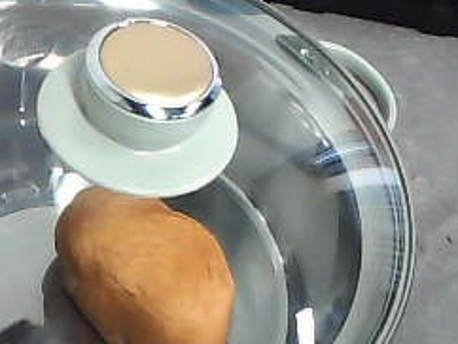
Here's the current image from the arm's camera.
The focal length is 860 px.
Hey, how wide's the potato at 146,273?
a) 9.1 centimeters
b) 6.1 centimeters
b) 6.1 centimeters
